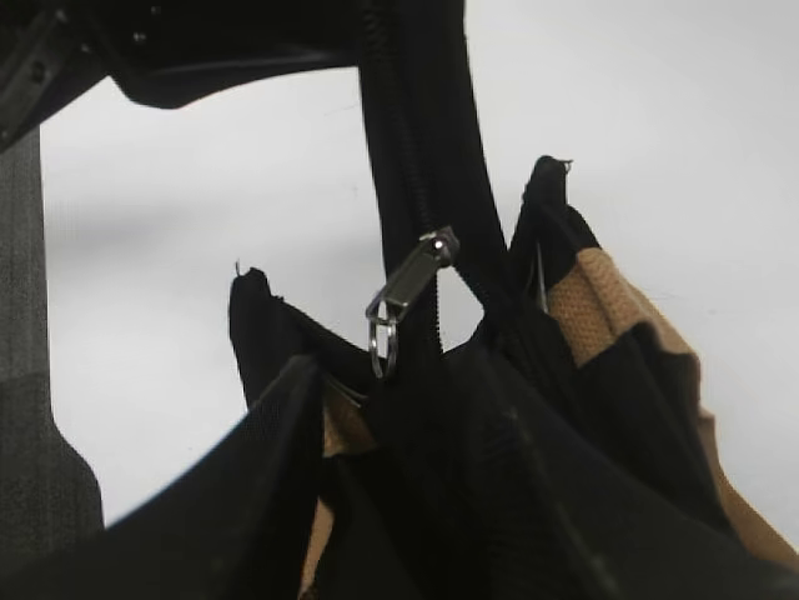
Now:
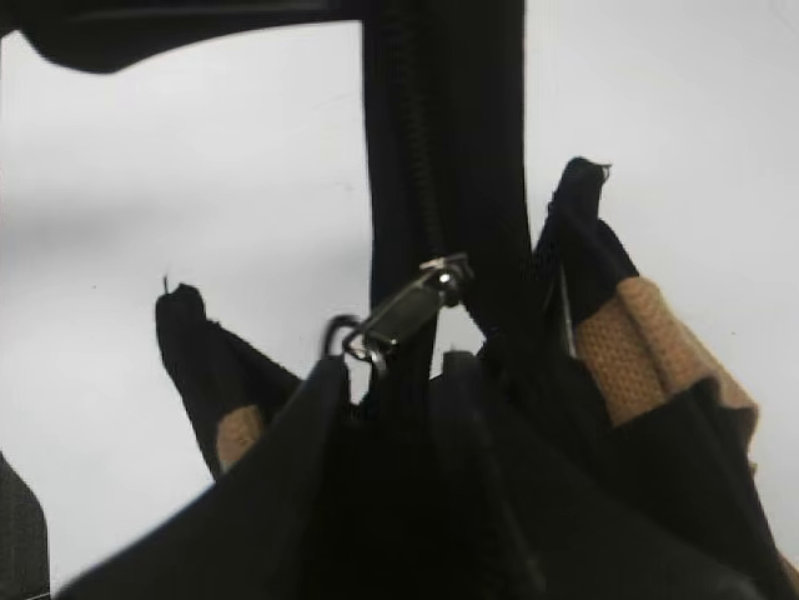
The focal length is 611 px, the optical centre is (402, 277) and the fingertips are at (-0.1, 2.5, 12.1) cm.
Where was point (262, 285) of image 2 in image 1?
[288, 277]
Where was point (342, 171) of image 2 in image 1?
[349, 175]
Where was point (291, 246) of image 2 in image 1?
[310, 242]
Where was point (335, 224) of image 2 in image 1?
[347, 220]
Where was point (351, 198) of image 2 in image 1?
[357, 196]
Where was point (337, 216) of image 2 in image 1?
[348, 214]
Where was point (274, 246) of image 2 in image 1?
[295, 242]
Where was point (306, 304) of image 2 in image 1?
[326, 293]
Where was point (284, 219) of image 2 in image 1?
[303, 218]
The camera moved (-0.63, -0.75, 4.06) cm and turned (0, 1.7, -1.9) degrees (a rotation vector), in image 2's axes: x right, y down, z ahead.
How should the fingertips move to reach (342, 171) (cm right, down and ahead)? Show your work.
Match in image 1: (349, 175)
Lens distortion: small
With the camera's turn undone = (349, 175) rotated by (0, -1.7, 1.9) degrees = (334, 173)
Disparity in x = 334 - 342 = -8 px, too small to triangulate
Estimated depth ≈ 36.6 cm
Right of the camera = (x - centre x) × depth / focal length = (342 - 402) × 36.6 / 611 = -3.6 cm
Down from the camera = (y - centre y) × depth / focal length = (171 - 277) × 36.6 / 611 = -6.3 cm
Offset = (right, down, depth) - fingertips = (-3.6, -6.3, 36.6) - (-0.1, 2.5, 12.1) = (-3.5, -8.8, 24.5) cm
Between the fingers? no
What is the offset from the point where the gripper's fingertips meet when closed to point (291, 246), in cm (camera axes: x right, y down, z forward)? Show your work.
Match in image 1: (310, 242)
Lens distortion: small
With the camera's turn undone = (310, 242) rotated by (0, -1.7, 1.9) degrees = (293, 238)
Disparity in y = 238 - 246 = -8 px, too small to triangulate
Estimated depth ≈ 35.2 cm
Right of the camera = (x - centre x) × depth / focal length = (291 - 402) × 35.2 / 611 = -6.4 cm
Down from the camera = (y - centre y) × depth / focal length = (246 - 277) × 35.2 / 611 = -1.8 cm
Offset = (right, down, depth) - fingertips = (-6.4, -1.8, 35.2) - (-0.1, 2.5, 12.1) = (-6.3, -4.3, 23.1) cm
Between the fingers? no
